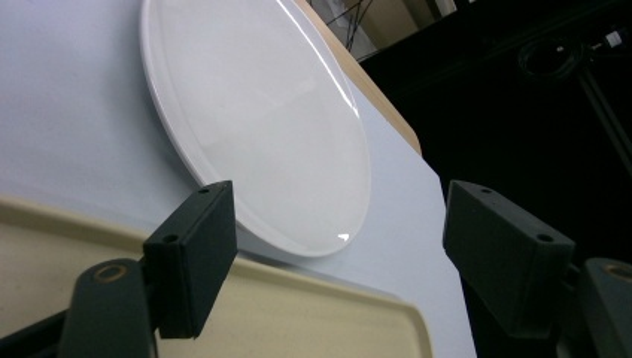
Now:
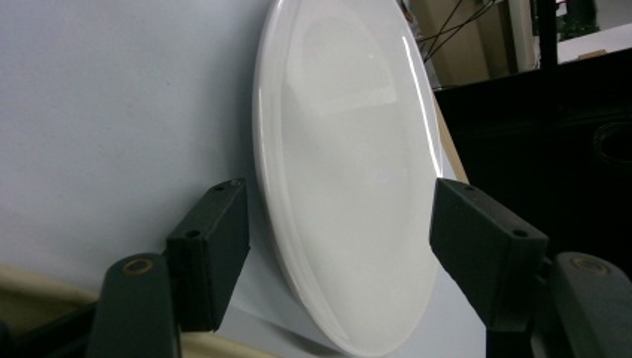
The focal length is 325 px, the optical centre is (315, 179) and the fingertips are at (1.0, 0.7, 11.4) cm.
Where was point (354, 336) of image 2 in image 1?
[310, 244]
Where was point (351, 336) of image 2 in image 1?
[307, 245]
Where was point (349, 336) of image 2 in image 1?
[306, 246]
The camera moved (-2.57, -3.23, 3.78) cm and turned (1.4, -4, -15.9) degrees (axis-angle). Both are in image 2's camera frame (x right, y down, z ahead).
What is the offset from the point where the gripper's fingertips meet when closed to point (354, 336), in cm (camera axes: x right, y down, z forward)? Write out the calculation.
Same point in image 1: (310, 244)
Lens distortion: small
Without the rotation = (310, 244) rotated by (-1.4, 4, 15.9) degrees = (314, 251)
Disparity in y = 251 - 336 = -85 px
Pixels from centre = 251 - 179 = 72 px
Depth = (focal length * move down - pixels from centre * move ahead) / disparity = (325 * (-3.23) - 72 * 3.78) / (-85) = (-1049.75 - 272.16) / (-85) = -1321.91 / (-85) = 15.6 cm
Right of the camera = (x - centre x) * depth / focal length = (354 - 315) * 15.6 / 325 = 1.9 cm
Down from the camera = (y - centre y) * depth / focal length = (336 - 179) * 15.6 / 325 = 7.5 cm
From the fingertips = (right, down, depth) - fingertips = (1.9, 7.5, 15.6) - (1.0, 0.7, 11.4) = (0.9, 6.8, 4.2) cm
Would closing now pinch that exact spot? no
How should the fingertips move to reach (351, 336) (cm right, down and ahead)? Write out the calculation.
Same point in image 1: (307, 245)
Lens distortion: small
Without the rotation = (307, 245) rotated by (-1.4, 4, 15.9) degrees = (310, 252)
Disparity in y = 252 - 336 = -84 px
Pixels from centre = 252 - 179 = 73 px
Depth = (focal length * move down - pixels from centre * move ahead) / disparity = (325 * (-3.23) - 73 * 3.78) / (-84) = (-1049.75 - 275.94) / (-84) = -1325.69 / (-84) = 15.8 cm
Right of the camera = (x - centre x) * depth / focal length = (351 - 315) * 15.8 / 325 = 1.8 cm
Down from the camera = (y - centre y) * depth / focal length = (336 - 179) * 15.8 / 325 = 7.6 cm
From the fingertips = (right, down, depth) - fingertips = (1.8, 7.6, 15.8) - (1.0, 0.7, 11.4) = (0.8, 6.9, 4.4) cm
Would closing now pinch that exact spot? no
